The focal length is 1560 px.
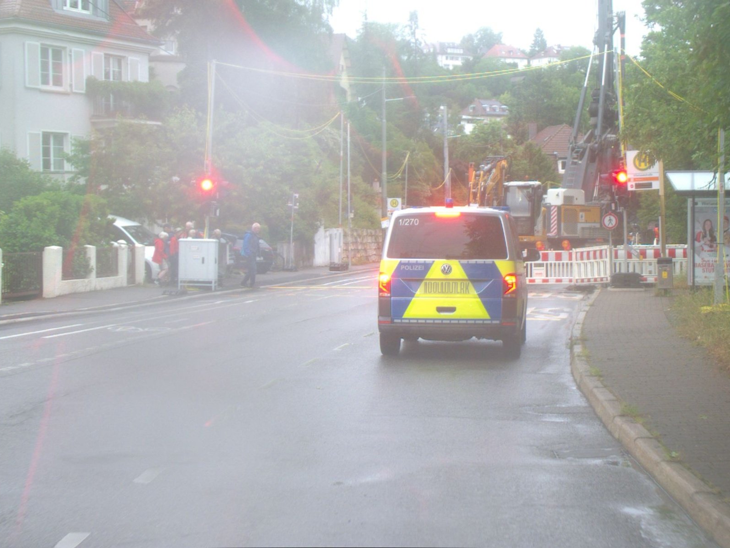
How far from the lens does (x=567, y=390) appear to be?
16092 millimetres

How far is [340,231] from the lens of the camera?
6664 cm

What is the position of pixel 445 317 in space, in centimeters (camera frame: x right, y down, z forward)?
(101, 54, 1965)

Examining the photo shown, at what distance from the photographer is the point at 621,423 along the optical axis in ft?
41.3

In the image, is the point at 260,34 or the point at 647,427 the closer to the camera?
the point at 647,427

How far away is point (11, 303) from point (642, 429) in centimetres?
2230

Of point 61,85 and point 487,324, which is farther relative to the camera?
point 61,85

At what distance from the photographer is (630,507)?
9146mm

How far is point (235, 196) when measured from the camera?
137ft

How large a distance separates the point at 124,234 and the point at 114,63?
18.4 metres

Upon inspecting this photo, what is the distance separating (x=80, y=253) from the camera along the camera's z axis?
37.0m

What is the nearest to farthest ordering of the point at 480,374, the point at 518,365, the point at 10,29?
the point at 480,374 < the point at 518,365 < the point at 10,29

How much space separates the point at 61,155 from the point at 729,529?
4898 centimetres

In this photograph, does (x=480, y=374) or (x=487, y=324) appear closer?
(x=480, y=374)

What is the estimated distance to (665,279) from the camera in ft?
134

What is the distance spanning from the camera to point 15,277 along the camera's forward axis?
107 ft

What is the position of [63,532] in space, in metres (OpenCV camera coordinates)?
(-1.61, 1.37, 8.32)

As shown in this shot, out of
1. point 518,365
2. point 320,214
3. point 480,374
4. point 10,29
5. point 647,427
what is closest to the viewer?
point 647,427

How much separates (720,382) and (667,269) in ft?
86.2

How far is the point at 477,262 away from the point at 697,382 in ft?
16.1

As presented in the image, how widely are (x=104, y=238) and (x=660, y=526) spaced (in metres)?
31.7

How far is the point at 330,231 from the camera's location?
64.5 m

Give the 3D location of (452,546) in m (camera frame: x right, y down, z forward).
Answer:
(0.43, 1.34, 7.78)
